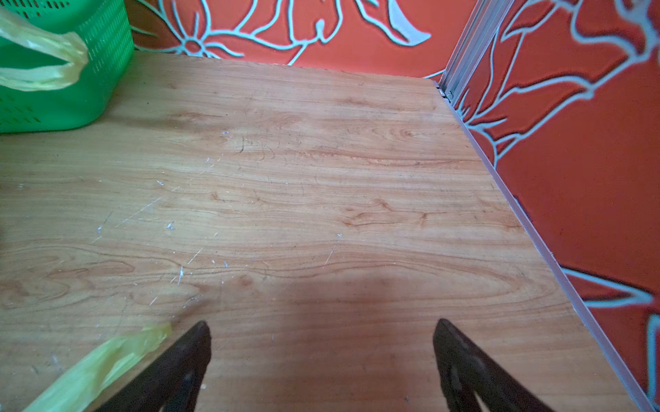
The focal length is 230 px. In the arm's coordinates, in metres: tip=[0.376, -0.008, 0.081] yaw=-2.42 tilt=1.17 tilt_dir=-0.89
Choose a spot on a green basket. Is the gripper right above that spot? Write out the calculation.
Green basket: pixel (63, 109)
Where the gripper would land: (311, 360)
Error right in the picture ≈ -0.252 m
Error up in the picture ≈ 0.180 m
Picture right, in the arm's axes = (cos(yaw), sin(yaw)) = (cos(-2.42), sin(-2.42)) = (-0.751, -0.661)
Picture up, in the arm's axes = (-sin(yaw), cos(yaw)) = (0.661, -0.751)
Move = error right × picture right + error up × picture up = -0.252 × (-0.751, -0.661) + 0.180 × (0.661, -0.751) = (0.308, 0.031) m
New position = tip + move = (0.376, -0.008) + (0.308, 0.031) = (0.684, 0.023) m
Length of the move = √(0.308² + 0.031²) = 0.310 m
Lined up (within 0.02 m)? 0.310 ≥ 0.02, so no
